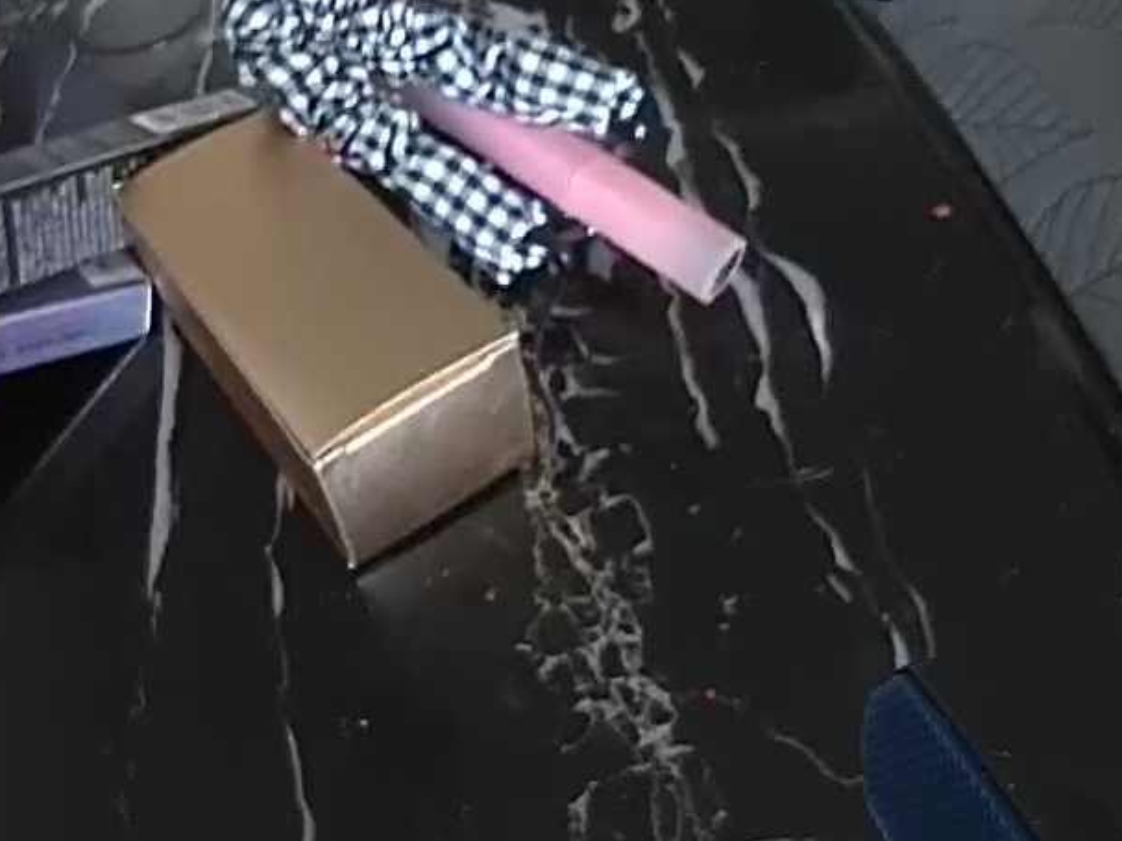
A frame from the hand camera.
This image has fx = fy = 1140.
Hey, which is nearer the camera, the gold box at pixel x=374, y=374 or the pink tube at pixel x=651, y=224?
gold box

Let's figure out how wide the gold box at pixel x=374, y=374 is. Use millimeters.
48

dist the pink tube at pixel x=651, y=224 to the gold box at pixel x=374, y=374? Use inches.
3

